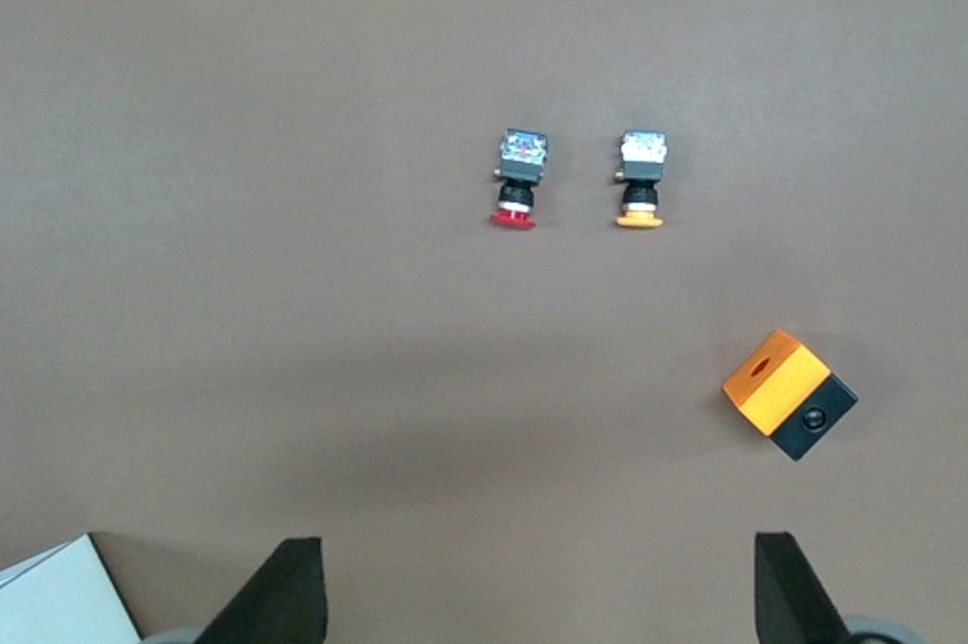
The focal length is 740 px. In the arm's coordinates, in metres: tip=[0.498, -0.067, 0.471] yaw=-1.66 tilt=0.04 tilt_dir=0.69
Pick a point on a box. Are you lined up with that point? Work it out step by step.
Box: at (790, 394)
Spot straight below the gripper: (585, 302)
Error right in the picture ≈ 0.161 m
Error up in the picture ≈ -0.066 m
Picture right, in the arm's axes = (cos(yaw), sin(yaw)) = (cos(-1.66), sin(-1.66)) = (-0.089, -0.996)
Picture up, in the arm's axes = (-sin(yaw), cos(yaw)) = (0.996, -0.089)
Move = error right · picture right + error up · picture up = 0.161 · (-0.089, -0.996) + (-0.066) · (0.996, -0.089) = (-0.080, -0.154) m
New position = tip + move = (0.498, -0.067) + (-0.080, -0.154) = (0.418, -0.221) m
Distance to move = √((-0.080)² + (-0.154)²) = 0.174 m
Lined up (within 0.02 m)? 0.174 ≥ 0.02, so no
